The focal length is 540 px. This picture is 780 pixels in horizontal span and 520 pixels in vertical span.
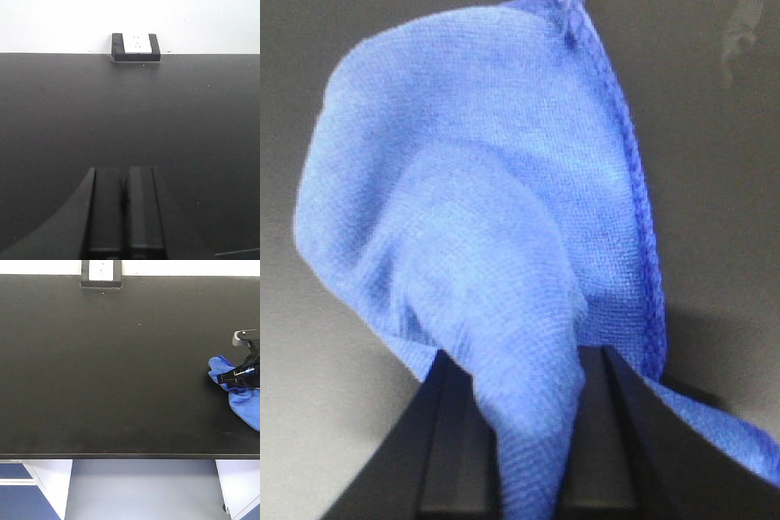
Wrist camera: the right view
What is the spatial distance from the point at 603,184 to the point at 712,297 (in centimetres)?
4.8

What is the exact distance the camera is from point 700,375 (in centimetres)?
15.7

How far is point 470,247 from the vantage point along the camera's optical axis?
11.1cm

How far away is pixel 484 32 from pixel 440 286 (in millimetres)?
73

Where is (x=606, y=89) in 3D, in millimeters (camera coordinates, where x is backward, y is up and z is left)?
(-154, 49, -25)

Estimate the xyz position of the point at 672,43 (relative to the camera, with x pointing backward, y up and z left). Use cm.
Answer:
(-17.2, 7.0, -4.9)

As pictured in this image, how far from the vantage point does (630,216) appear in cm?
15.0

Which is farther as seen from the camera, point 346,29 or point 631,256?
point 346,29

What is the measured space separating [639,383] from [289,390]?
11.3 cm

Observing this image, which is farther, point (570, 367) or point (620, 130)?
point (620, 130)

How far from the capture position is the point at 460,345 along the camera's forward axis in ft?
0.333

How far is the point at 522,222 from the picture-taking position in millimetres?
115

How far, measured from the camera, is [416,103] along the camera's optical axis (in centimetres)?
13.3

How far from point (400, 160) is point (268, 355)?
7.9 centimetres

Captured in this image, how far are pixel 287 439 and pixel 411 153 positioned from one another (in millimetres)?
94

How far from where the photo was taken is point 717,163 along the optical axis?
166mm

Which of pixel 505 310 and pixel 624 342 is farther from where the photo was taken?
pixel 624 342

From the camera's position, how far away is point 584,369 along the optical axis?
10.3 centimetres

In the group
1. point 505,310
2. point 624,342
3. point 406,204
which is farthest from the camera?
point 624,342

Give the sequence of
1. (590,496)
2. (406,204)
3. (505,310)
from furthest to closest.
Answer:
(406,204)
(505,310)
(590,496)

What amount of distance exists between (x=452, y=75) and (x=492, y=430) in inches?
3.61

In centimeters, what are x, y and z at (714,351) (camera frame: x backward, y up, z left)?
(-15.8, -2.7, -5.7)

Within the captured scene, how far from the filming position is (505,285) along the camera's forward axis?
0.105 meters
